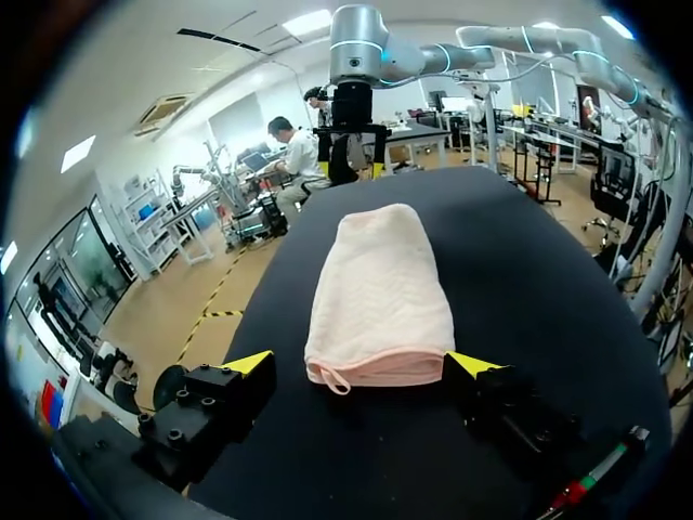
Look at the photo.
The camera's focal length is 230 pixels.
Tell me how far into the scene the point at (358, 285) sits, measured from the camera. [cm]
~33.1 cm

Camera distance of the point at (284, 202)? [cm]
~204.6 cm

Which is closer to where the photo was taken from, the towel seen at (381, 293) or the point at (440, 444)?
the point at (440, 444)

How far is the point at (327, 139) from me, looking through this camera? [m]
~0.385 m

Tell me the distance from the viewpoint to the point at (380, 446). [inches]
~7.0 in

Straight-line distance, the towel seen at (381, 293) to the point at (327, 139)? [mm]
~304 mm

